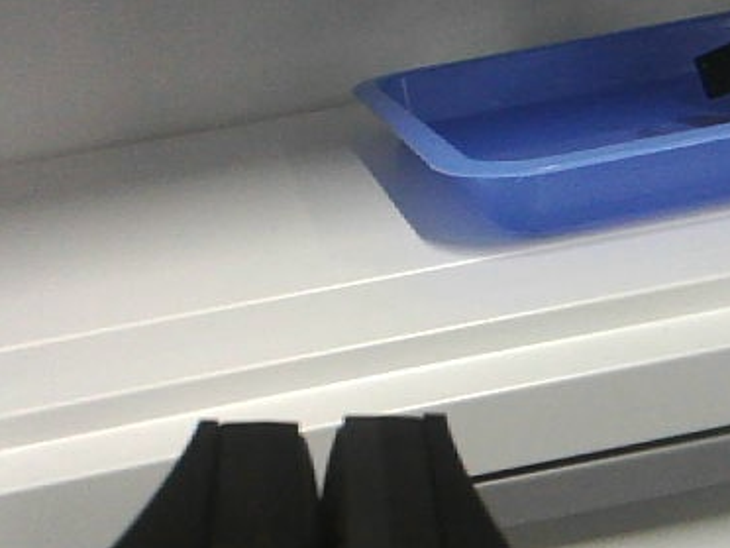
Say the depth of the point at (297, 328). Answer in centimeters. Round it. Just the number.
30
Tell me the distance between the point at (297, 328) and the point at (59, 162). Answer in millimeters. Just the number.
373
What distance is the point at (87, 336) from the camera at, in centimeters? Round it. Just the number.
32
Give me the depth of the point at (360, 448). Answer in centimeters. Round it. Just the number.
11
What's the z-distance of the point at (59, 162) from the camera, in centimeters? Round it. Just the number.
61
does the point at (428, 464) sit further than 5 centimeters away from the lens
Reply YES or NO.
YES
